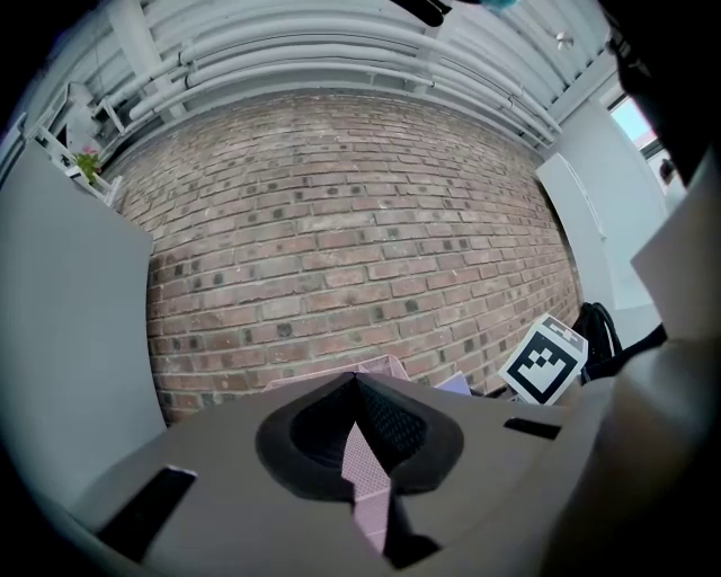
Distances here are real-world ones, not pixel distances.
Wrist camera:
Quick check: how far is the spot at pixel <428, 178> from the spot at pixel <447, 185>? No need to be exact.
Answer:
10 cm
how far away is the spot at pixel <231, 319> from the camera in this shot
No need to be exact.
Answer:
40 cm
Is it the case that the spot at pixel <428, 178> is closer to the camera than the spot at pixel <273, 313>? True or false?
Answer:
false
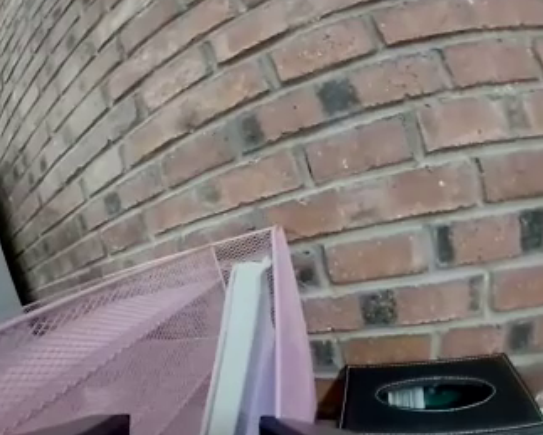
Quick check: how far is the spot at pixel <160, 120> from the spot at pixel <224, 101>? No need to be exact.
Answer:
10 cm
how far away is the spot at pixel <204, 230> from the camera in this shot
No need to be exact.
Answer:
34 cm
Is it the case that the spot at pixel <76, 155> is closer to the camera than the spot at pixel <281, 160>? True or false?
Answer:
false
